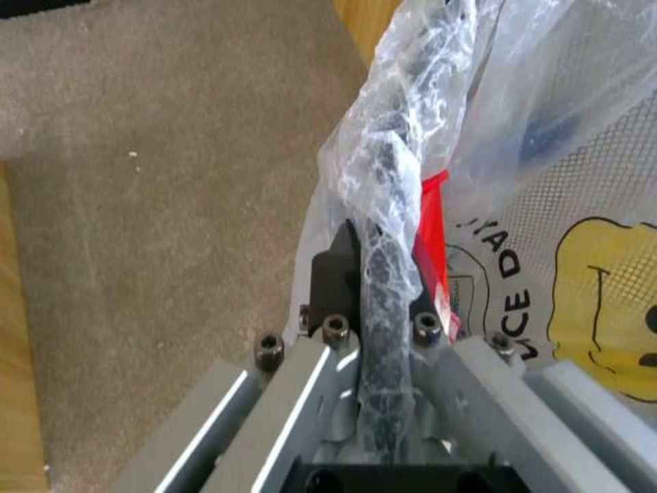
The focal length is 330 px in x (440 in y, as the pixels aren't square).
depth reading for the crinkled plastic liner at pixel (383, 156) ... 114 millimeters
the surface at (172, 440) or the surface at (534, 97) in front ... the surface at (172, 440)
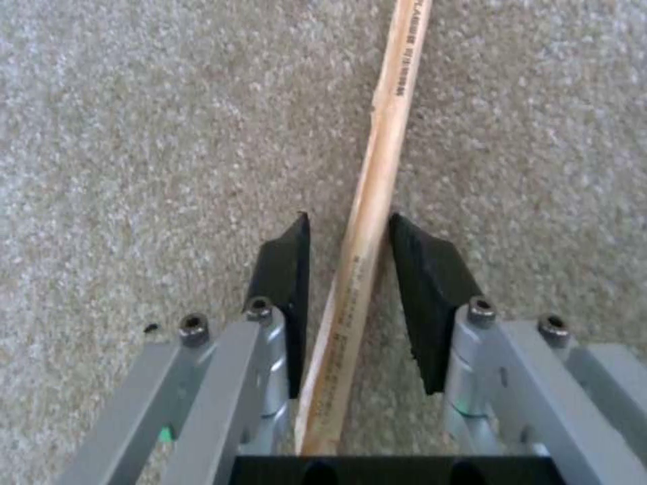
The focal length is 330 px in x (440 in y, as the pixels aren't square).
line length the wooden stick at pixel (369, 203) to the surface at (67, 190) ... 149 millimeters
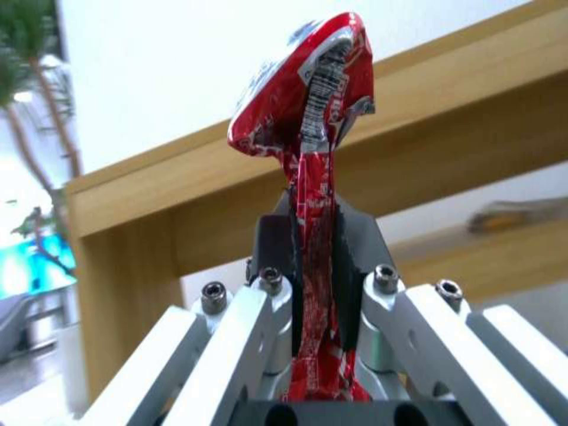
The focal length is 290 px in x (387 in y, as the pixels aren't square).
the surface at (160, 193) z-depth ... 585 millimeters
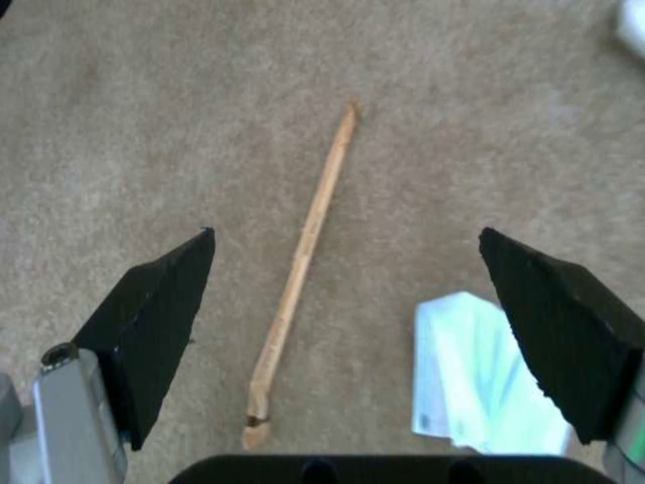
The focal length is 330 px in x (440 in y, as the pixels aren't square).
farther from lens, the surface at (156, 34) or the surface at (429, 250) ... the surface at (156, 34)
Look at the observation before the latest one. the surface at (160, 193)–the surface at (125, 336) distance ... 318 millimeters
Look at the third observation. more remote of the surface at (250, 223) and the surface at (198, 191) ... the surface at (250, 223)
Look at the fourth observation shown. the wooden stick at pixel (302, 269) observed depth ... 298 millimeters
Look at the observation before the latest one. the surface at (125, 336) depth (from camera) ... 703 millimeters
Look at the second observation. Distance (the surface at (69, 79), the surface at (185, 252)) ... 105 millimeters
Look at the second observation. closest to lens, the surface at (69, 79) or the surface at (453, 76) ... the surface at (453, 76)
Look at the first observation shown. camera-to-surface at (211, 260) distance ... 519 millimeters
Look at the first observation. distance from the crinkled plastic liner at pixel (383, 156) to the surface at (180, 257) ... 469 millimeters
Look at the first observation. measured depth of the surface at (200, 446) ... 71 millimeters
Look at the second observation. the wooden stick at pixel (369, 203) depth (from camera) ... 115 millimeters
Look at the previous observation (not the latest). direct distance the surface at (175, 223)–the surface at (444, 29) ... 1201 millimeters
